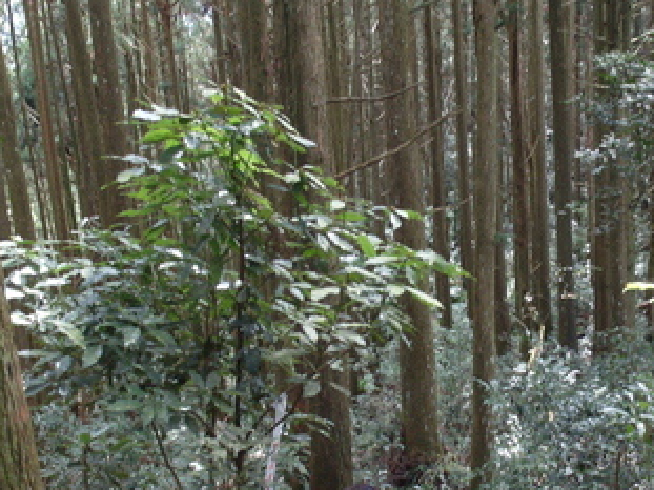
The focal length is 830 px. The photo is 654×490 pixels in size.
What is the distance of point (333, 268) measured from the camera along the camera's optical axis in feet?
13.7

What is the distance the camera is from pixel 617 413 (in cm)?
355

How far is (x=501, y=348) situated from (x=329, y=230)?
10.0m

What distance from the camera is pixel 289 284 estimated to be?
9.12ft

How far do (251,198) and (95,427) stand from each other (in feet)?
3.11

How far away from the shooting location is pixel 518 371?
19.5ft

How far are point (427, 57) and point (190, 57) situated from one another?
1839 centimetres

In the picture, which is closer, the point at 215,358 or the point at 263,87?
the point at 215,358

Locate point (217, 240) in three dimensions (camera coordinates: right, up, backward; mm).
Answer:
(-314, 6, -2548)

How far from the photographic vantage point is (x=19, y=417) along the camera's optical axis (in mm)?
2125

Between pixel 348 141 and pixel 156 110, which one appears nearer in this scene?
pixel 156 110

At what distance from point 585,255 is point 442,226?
4.37m

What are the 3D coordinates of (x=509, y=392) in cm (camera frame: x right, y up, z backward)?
(133, -107, -584)

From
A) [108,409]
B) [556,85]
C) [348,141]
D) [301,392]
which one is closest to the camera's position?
[108,409]

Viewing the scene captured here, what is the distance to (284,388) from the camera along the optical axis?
3.42 m

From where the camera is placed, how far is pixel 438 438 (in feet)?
31.6

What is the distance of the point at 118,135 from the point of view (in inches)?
405

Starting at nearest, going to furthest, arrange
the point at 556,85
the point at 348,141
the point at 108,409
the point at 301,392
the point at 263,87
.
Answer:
the point at 108,409 → the point at 301,392 → the point at 263,87 → the point at 556,85 → the point at 348,141

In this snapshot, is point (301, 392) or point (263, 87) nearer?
point (301, 392)

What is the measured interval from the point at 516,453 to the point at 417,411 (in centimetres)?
404

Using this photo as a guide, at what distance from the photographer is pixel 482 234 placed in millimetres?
8658

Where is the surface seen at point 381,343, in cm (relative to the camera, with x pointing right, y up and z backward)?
(20, -36, -297)

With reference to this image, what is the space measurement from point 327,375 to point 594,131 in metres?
11.3
